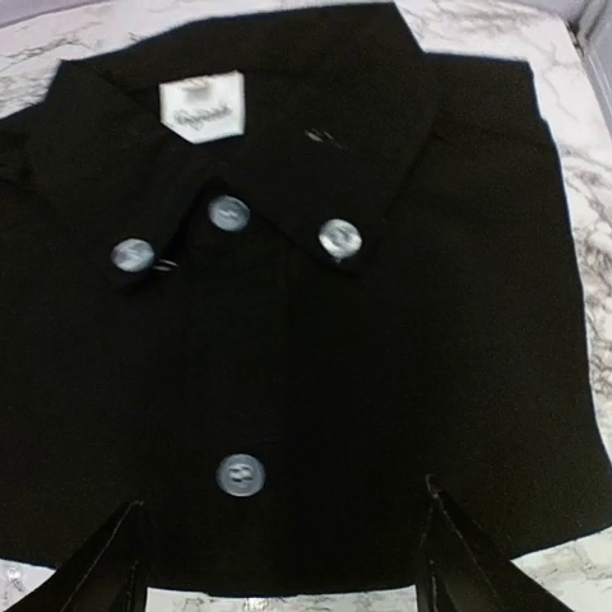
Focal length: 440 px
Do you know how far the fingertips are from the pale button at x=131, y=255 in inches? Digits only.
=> 3.4
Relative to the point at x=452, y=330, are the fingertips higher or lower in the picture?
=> lower
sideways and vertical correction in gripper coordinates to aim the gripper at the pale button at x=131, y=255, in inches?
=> left by 1.7, up by 1.7
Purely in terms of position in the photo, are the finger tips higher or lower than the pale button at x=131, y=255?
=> lower
